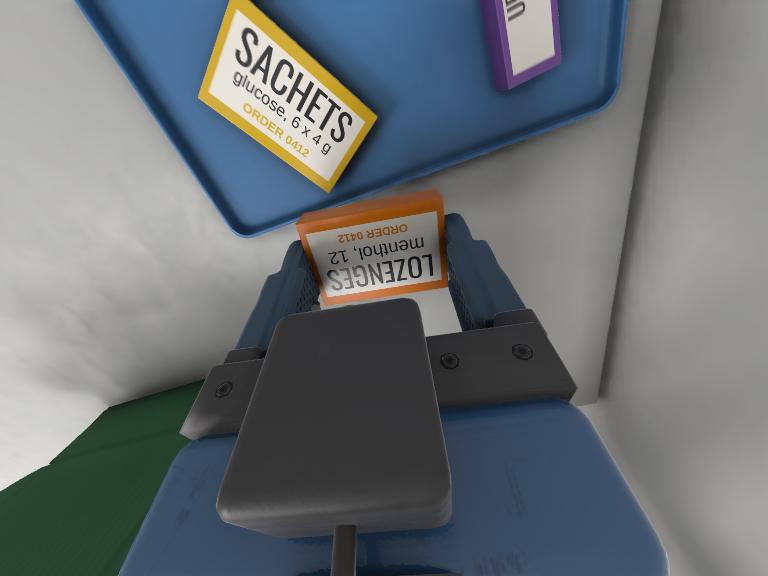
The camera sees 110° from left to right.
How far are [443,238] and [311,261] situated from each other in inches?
2.80

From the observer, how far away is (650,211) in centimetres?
20.3

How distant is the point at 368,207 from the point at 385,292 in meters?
0.049

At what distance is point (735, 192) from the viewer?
0.148 m

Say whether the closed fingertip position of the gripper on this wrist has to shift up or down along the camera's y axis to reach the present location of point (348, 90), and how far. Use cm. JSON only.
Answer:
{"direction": "up", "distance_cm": 8.9}

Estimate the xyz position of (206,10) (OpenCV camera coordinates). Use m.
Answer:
(-0.097, -0.151, 0.147)

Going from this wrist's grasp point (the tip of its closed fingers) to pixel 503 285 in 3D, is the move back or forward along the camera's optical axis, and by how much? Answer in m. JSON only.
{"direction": "back", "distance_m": 0.059}

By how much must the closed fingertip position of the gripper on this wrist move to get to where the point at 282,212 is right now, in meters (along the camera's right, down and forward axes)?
(-0.074, -0.035, 0.050)

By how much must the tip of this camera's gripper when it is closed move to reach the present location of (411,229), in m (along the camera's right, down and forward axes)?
(0.018, -0.006, -0.020)

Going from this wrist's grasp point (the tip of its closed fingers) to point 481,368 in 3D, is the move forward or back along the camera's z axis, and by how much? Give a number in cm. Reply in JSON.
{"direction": "back", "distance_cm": 9.1}

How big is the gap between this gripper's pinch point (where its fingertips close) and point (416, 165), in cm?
7.6

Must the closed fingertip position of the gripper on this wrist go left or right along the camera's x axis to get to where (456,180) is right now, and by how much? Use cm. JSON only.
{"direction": "right", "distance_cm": 5.7}

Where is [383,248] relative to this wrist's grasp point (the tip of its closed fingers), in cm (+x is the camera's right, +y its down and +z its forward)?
(0.3, 0.2, -1.5)

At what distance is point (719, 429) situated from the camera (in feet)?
0.644

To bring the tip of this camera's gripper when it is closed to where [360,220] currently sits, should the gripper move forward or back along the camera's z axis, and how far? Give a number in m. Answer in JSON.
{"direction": "back", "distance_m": 0.023}

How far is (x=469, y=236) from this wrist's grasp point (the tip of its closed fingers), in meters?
0.054

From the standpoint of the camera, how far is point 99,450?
26.7 cm

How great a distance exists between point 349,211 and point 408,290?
0.180 feet

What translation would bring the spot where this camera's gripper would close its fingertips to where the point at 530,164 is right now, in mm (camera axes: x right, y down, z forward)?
(109, -65, 37)

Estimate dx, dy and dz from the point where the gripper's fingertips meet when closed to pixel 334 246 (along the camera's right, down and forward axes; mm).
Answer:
(-22, 1, -15)
